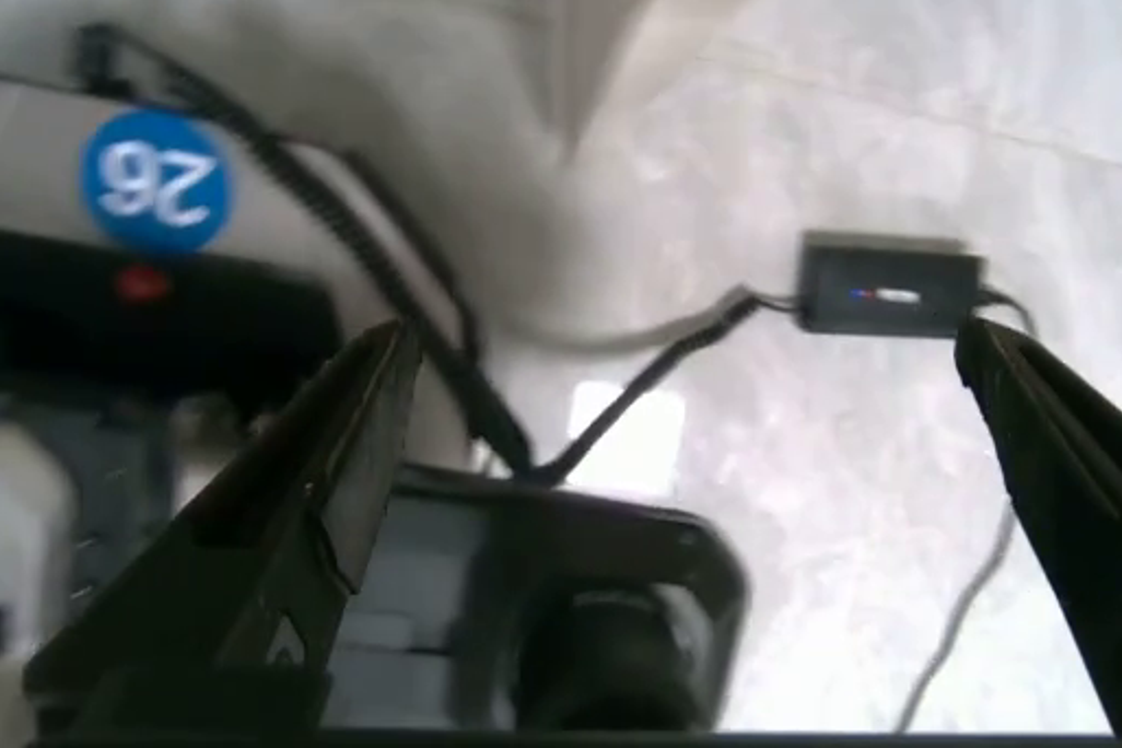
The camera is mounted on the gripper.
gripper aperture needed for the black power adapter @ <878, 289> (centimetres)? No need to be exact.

10

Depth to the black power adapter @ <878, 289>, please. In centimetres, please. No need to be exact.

79

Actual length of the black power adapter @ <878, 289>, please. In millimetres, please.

215

